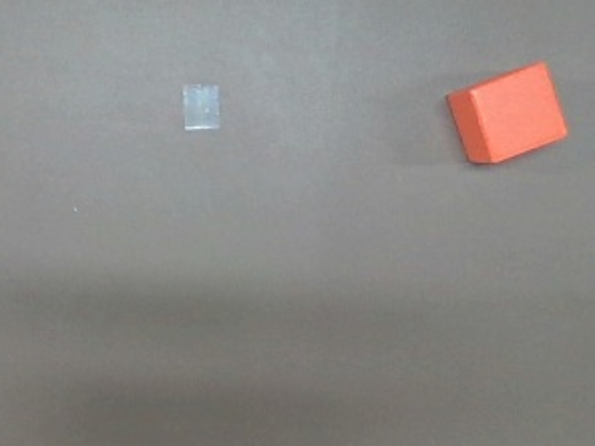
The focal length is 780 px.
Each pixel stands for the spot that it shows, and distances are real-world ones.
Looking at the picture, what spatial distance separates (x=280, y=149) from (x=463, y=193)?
13.0 centimetres

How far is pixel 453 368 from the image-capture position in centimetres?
57.2

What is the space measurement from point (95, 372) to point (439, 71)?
31.9cm

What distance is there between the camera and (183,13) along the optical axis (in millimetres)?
532

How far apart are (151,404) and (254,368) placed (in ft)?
0.258

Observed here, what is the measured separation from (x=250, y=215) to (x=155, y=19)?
0.492 feet

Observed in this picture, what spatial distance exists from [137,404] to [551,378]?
0.295 m

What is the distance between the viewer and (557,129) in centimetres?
51.5

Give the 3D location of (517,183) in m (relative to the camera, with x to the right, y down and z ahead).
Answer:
(0.148, -0.026, 0.566)

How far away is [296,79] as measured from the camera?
54.4cm

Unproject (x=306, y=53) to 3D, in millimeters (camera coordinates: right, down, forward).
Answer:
(4, -115, 543)

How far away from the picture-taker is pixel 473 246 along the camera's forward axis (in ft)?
1.858

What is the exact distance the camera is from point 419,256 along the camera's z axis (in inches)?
22.15

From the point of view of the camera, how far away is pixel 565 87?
0.564 meters

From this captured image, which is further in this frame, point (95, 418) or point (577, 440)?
point (577, 440)

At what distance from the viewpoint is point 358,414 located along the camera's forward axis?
567 mm

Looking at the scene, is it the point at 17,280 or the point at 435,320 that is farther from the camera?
the point at 435,320

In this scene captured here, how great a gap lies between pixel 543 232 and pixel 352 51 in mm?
182

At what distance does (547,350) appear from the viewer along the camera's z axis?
57.8cm

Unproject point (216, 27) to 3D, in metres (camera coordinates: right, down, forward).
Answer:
(-0.057, -0.134, 0.535)

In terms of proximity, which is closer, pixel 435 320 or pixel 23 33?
pixel 23 33
